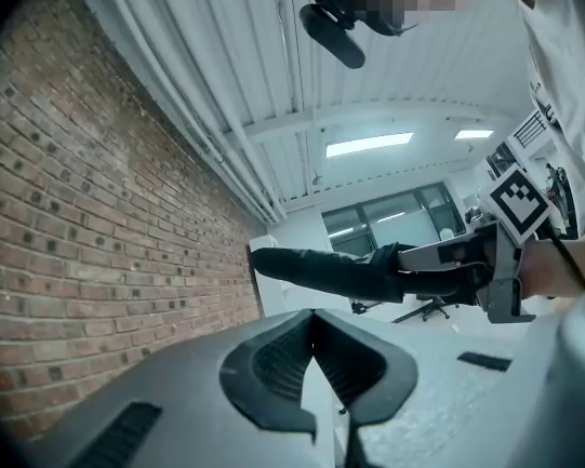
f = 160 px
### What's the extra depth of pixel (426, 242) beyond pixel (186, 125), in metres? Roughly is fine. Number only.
2.0

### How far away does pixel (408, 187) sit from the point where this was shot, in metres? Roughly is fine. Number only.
3.3

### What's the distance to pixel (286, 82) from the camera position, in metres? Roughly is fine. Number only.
1.2

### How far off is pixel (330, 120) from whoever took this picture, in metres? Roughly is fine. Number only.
1.5

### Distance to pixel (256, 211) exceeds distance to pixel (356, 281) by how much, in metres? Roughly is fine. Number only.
2.5

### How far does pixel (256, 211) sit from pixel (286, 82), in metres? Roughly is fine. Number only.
1.9

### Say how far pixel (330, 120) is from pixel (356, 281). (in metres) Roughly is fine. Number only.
1.8

